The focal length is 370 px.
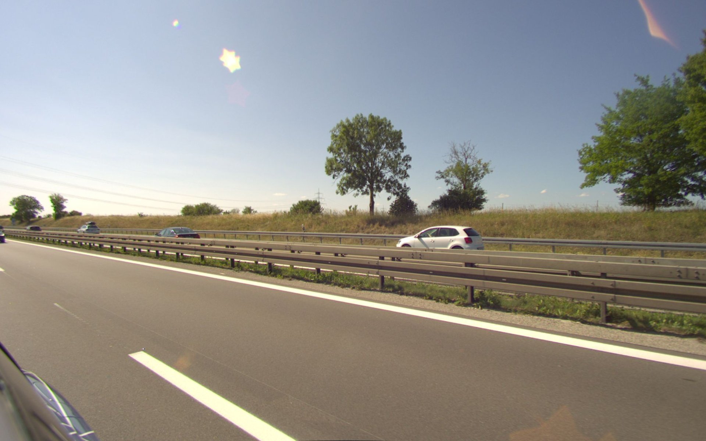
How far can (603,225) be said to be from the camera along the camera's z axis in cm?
1978

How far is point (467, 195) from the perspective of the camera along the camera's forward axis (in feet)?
97.3

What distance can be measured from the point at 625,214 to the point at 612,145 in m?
4.87

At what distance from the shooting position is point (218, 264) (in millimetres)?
12888

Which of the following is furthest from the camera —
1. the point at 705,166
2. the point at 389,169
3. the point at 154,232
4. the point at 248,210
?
the point at 154,232

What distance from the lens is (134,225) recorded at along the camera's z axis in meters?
65.7

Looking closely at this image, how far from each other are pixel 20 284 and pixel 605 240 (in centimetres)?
2326

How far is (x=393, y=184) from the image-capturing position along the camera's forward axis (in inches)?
1237

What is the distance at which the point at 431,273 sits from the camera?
682 centimetres

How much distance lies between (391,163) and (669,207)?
1986 cm

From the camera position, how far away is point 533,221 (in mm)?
22280

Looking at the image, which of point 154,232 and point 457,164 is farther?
point 154,232

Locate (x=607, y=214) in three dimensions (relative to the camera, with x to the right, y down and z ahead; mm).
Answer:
(15433, -251, 21799)

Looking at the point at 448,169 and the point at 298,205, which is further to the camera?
the point at 298,205

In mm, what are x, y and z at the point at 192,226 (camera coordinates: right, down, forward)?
(-21538, 984, 50941)

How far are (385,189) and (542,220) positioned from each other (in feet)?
44.0

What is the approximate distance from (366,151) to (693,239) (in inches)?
825

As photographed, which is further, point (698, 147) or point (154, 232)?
point (154, 232)

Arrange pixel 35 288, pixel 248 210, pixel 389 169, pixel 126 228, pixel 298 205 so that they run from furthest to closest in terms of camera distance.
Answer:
pixel 126 228 > pixel 248 210 > pixel 298 205 > pixel 389 169 > pixel 35 288

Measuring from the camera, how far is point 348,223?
3188 centimetres

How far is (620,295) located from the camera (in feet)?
16.2

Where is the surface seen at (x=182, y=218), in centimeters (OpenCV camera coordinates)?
(-2757, -9, 6123)

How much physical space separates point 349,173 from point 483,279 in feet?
82.1
